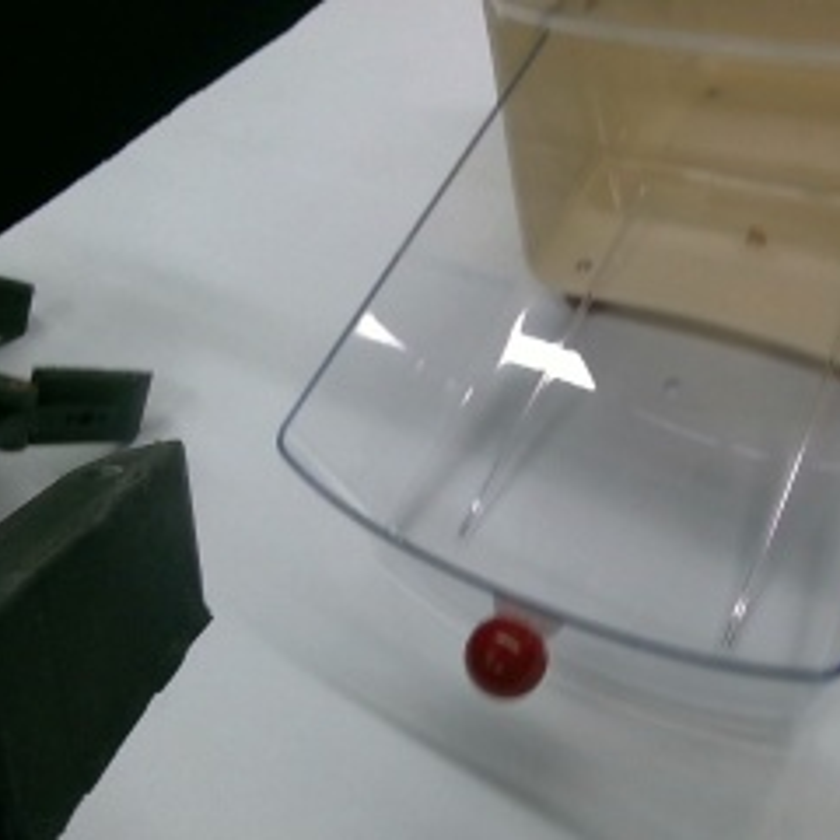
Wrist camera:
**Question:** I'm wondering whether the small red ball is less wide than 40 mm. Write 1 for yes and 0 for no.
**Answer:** 1

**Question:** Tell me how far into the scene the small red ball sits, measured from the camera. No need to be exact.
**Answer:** approximately 158 mm

